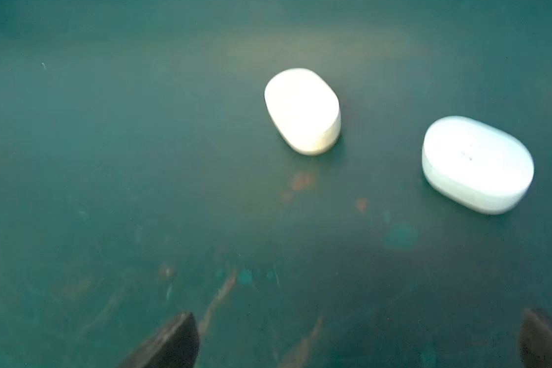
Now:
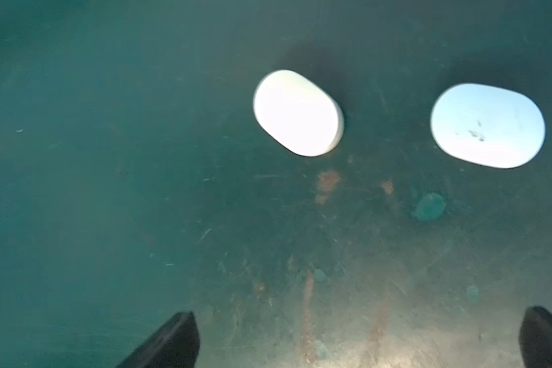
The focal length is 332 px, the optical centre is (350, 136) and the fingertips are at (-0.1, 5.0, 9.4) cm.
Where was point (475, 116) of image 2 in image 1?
[468, 140]
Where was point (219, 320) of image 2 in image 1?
[91, 296]
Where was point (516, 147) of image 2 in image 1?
[503, 180]
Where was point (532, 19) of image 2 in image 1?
[527, 112]
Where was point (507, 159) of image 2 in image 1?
[493, 188]
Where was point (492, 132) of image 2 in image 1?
[481, 156]
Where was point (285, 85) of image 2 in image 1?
[301, 78]
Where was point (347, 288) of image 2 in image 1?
[270, 304]
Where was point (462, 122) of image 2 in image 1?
[455, 143]
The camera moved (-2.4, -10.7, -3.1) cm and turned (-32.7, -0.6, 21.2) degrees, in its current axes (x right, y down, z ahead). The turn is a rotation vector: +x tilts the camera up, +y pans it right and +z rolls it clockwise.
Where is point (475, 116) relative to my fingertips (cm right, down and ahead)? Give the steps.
Match in image 1: (468, 140)
Lens distortion: small
With the camera's turn undone = (468, 140) rotated by (32.7, 0.6, -21.2) degrees = (450, -127)
Disparity in y = -127 − 116 = -243 px
Pixels from centre = -127 − 136 = -263 px
Depth = (focal length × move down − pixels from centre × move ahead) ÷ disparity = (332 × (-10.7) − (-263) × (-3.1)) ÷ (-243) = (-3552.4 − 815.3) ÷ (-243) = -4367.7 ÷ (-243) = 18.0 cm
Right of the camera = (x − centre x) × depth ÷ focal length = (475 − 350) × 18.0 ÷ 332 = 6.8 cm
Down from the camera = (y − centre y) × depth ÷ focal length = (116 − 136) × 18.0 ÷ 332 = -1.1 cm
Offset = (right, down, depth) − fingertips = (6.8, -1.1, 18.0) − (-0.1, 5.0, 9.4) = (6.9, -6.1, 8.6) cm
Between the fingers? no
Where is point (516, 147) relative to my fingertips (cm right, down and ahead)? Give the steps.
Match in image 1: (503, 180)
Lens distortion: small
With the camera's turn undone = (503, 180) rotated by (32.7, 0.6, -21.2) degrees = (498, -89)
Disparity in y = -89 − 147 = -236 px
Pixels from centre = -89 − 136 = -225 px
Depth = (focal length × move down − pixels from centre × move ahead) ÷ disparity = (332 × (-10.7) − (-225) × (-3.1)) ÷ (-236) = (-3552.4 − 697.5) ÷ (-236) = -4249.9 ÷ (-236) = 18.0 cm
Right of the camera = (x − centre x) × depth ÷ focal length = (516 − 350) × 18.0 ÷ 332 = 9.0 cm
Down from the camera = (y − centre y) × depth ÷ focal length = (147 − 136) × 18.0 ÷ 332 = 0.6 cm
Offset = (right, down, depth) − fingertips = (9.0, 0.6, 18.0) − (-0.1, 5.0, 9.4) = (9.1, -4.4, 8.6) cm
Between the fingers? no
